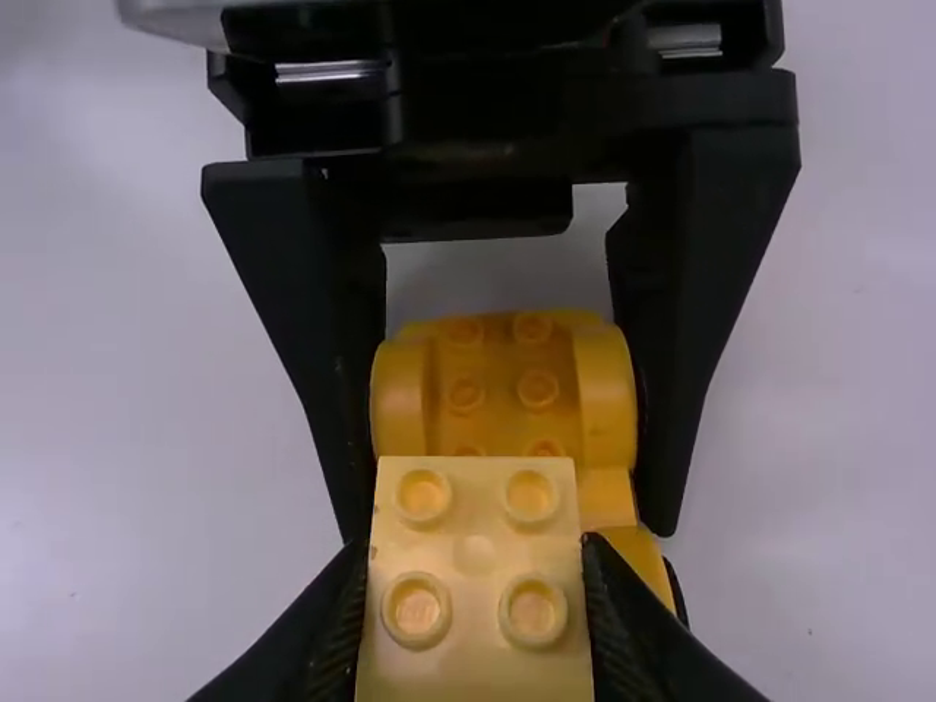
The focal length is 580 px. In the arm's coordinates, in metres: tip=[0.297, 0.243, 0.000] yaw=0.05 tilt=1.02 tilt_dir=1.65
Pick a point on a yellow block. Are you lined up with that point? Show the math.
Yellow block: pixel (476, 593)
Going straight down, the gripper lands at: (474, 568)
Error right in the image: about 0.001 m
Error up in the image: about -0.006 m
Image right, in the arm's axes = (cos(yaw), sin(yaw)) = (cos(0.05), sin(0.05)) = (0.999, 0.050)
Image up, in the arm's axes = (-sin(yaw), cos(yaw)) = (-0.050, 0.999)
Move = error right * image right + error up * image up = 0.001 * (0.999, 0.050) + (-0.006) * (-0.050, 0.999) = (0.001, -0.006) m
Goal = tip + move = (0.297, 0.243) + (0.001, -0.006) = (0.298, 0.237) m
Distance to move = sqrt(0.001^2 + (-0.006)^2) = 0.006 m
Lined up (within 0.02 m)? 0.006 < 0.02, so yes
